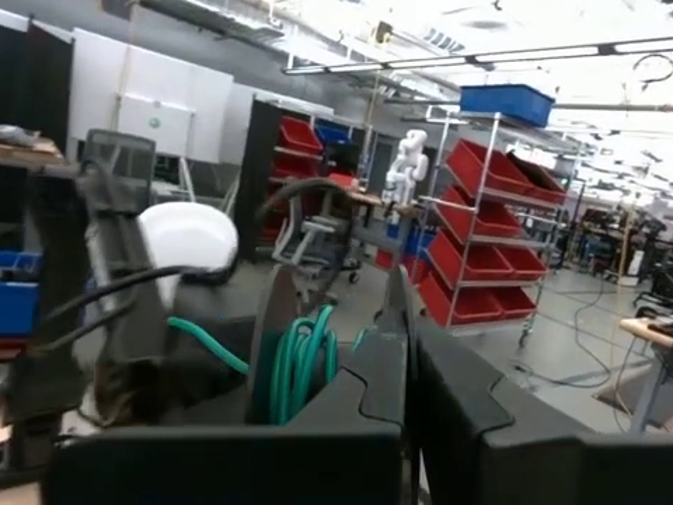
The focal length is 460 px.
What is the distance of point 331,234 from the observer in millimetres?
3840

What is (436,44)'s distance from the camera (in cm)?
461.8

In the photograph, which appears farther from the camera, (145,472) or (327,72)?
(327,72)

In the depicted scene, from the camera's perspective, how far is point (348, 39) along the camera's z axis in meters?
5.112

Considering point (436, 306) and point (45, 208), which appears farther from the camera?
point (436, 306)

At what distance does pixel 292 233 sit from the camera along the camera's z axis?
382.0cm

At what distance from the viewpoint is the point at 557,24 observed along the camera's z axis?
12.028 ft

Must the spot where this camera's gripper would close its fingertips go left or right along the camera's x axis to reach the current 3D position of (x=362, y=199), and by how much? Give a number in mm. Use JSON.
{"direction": "right", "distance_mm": 205}

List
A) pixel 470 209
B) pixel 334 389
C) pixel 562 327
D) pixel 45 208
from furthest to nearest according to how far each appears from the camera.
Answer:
pixel 562 327
pixel 470 209
pixel 45 208
pixel 334 389

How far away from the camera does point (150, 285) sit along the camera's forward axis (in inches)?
15.03

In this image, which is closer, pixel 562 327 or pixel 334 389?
pixel 334 389

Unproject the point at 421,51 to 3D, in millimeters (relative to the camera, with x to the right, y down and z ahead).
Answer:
(913, -2152, 4802)

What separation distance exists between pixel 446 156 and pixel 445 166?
0.146 metres

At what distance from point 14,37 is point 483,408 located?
4.368 m

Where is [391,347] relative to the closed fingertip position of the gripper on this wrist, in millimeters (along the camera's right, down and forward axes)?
(-7, -2, -25)

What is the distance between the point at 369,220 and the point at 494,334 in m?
1.470

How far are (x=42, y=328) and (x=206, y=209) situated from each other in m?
1.430

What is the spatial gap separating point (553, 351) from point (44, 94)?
14.848ft

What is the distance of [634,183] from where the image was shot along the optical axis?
484.6 centimetres

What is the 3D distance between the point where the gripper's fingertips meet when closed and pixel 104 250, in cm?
34.7

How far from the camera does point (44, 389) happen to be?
561 mm

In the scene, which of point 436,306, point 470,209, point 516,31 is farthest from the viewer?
point 516,31

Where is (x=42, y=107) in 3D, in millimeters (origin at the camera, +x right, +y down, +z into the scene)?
(-2218, -1099, 3565)

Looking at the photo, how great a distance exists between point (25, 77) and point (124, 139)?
29.58 inches

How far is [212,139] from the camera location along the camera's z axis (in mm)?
4718

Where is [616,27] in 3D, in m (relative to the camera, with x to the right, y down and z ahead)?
(2.161, -1.739, 3.352)

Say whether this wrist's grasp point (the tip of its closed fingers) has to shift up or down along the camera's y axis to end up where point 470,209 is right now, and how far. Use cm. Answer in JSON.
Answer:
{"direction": "up", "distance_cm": 30.3}
